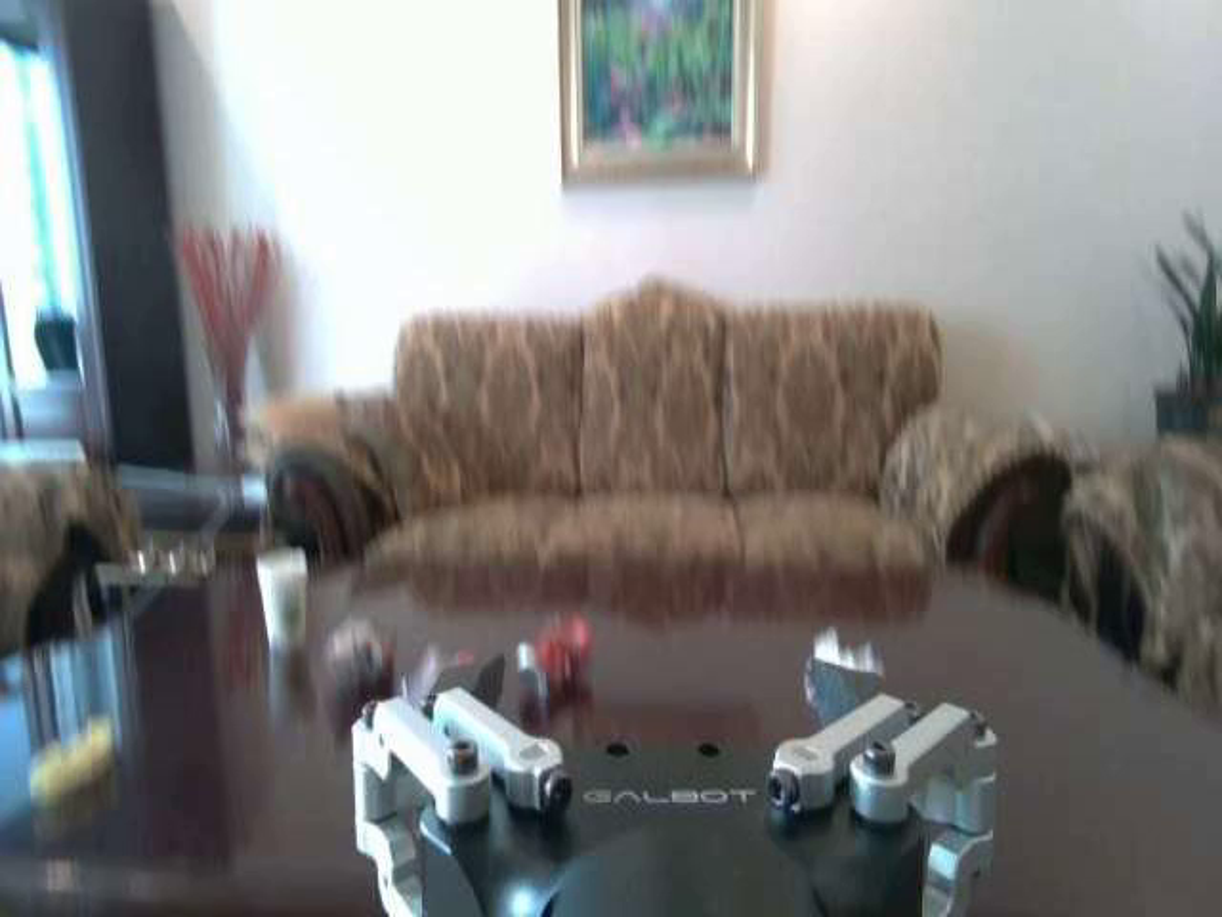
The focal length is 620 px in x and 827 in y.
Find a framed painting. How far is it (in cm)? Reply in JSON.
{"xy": [655, 71], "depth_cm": 251.3}
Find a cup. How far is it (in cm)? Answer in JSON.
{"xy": [287, 583], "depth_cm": 98.3}
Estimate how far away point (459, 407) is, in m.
2.400
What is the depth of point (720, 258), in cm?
257.4
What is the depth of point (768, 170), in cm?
251.7
